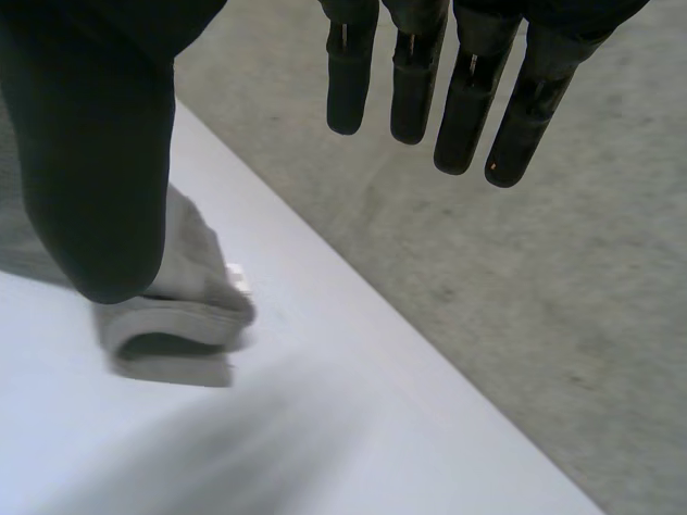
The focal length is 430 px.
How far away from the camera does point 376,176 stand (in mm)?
669

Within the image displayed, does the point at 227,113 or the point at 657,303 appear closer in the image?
the point at 657,303

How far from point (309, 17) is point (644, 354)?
2.282ft

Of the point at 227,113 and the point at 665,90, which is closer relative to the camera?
the point at 665,90

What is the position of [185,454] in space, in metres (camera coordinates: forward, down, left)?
(0.349, 0.162, 0.130)

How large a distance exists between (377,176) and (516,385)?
14.44 inches

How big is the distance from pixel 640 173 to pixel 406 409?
1.354ft

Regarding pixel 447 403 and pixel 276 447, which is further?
pixel 447 403

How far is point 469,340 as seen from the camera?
62.8 cm

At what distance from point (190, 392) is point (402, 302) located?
36.3 cm

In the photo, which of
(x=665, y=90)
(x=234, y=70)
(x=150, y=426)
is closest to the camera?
(x=150, y=426)

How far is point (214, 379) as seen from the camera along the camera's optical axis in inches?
16.39

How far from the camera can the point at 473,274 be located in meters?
0.619

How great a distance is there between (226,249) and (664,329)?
56.3 centimetres

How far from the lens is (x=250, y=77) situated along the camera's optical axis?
754mm

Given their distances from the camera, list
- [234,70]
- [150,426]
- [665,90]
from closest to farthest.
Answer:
[150,426] → [665,90] → [234,70]

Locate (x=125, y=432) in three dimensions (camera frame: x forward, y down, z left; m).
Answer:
(0.335, 0.138, 0.172)

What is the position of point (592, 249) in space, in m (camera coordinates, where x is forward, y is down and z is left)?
(0.553, -0.011, -0.323)

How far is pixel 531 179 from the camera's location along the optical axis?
22.74 inches

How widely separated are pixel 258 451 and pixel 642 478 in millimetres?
499

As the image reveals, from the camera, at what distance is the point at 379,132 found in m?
0.662

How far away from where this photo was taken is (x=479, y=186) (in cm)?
60.6

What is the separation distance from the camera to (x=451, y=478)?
1.621 ft
